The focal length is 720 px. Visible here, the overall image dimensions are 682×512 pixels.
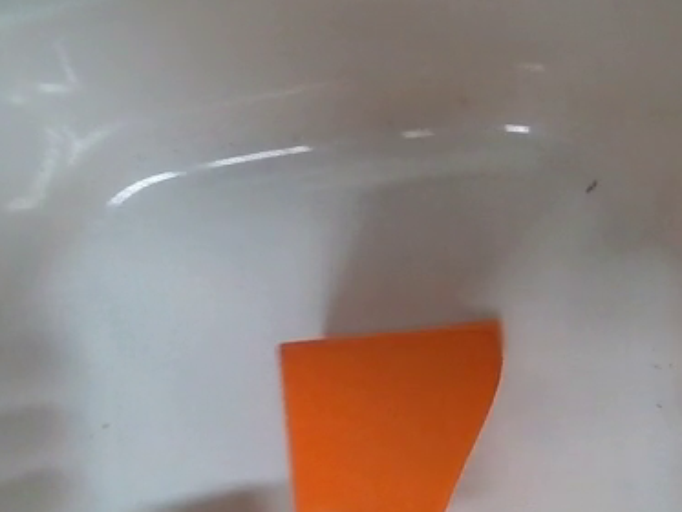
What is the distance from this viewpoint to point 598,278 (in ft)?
0.46

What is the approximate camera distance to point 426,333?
0.12 metres

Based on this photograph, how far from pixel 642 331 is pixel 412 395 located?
0.05 metres

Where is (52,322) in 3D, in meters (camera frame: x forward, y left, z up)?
(0.161, 0.067, -0.015)

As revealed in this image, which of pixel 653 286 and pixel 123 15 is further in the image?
pixel 653 286

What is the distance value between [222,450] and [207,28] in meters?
0.09

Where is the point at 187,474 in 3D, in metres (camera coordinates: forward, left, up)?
(0.160, 0.035, -0.050)

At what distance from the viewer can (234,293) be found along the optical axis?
0.16 metres

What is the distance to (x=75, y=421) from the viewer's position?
0.16 metres

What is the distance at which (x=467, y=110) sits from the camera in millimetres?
143

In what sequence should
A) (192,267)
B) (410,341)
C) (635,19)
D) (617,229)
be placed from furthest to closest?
(192,267) > (617,229) > (410,341) > (635,19)

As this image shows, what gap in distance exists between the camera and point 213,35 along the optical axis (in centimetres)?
11.4

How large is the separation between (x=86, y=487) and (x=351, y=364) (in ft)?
0.27

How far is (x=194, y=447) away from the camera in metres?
0.16

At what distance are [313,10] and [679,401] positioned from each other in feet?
0.31

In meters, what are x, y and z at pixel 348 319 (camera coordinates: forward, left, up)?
(0.153, -0.001, -0.014)

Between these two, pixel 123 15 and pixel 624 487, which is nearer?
pixel 123 15

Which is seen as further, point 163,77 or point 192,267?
point 192,267

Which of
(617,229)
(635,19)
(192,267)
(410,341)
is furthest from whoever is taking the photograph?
(192,267)

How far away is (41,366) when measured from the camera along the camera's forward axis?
0.16 m

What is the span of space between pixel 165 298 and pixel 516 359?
0.259 feet

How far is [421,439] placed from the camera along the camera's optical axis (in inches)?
4.64

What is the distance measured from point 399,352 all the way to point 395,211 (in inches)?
1.61
